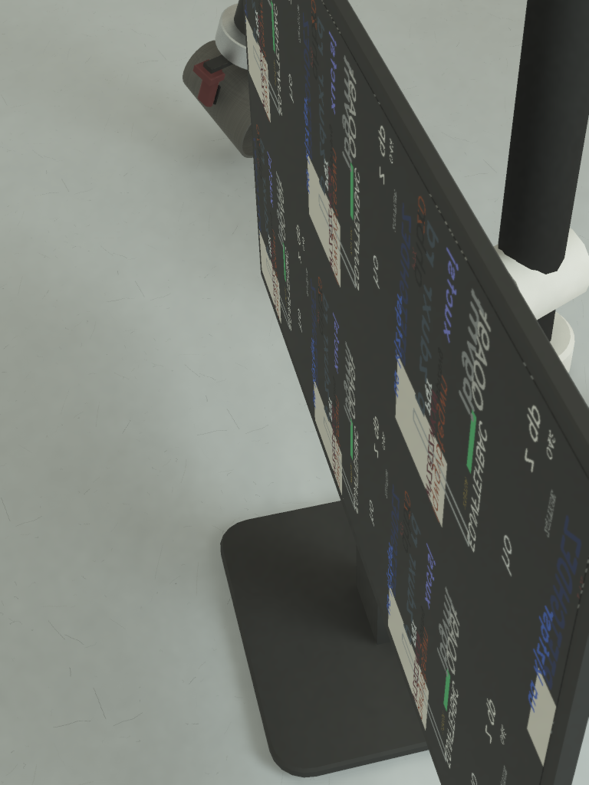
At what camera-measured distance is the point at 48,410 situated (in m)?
1.05

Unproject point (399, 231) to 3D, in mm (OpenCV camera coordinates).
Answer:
(47, -72, 546)

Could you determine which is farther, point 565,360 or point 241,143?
point 241,143

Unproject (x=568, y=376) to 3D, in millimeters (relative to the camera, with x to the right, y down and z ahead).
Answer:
(89, -5, 399)

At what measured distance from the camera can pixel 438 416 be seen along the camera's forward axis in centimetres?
54.0

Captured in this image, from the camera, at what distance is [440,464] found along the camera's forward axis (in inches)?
21.71

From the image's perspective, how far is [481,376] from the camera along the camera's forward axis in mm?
467

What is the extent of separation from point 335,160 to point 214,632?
38.5 cm

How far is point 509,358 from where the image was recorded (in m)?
0.43

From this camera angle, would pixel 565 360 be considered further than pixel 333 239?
Yes

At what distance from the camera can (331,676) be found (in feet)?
2.76

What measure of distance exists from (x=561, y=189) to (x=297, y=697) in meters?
0.42

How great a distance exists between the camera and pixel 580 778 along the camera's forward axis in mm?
792

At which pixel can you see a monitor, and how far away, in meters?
(406, 445), 0.612 meters

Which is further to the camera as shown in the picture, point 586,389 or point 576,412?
point 586,389

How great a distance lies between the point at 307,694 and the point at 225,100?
64.6cm

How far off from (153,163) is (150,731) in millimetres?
691

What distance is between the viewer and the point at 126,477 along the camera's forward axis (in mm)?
994
